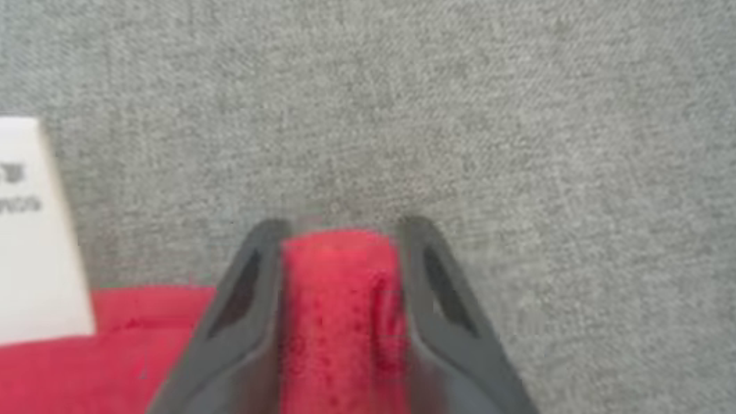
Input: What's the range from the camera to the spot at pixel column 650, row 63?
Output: Its depth is about 11.4 cm.
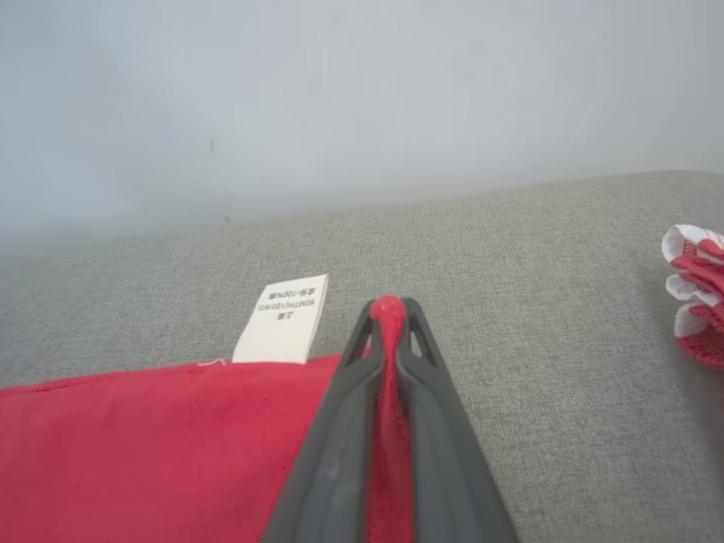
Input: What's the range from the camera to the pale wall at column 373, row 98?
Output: Its depth is about 35.4 cm.
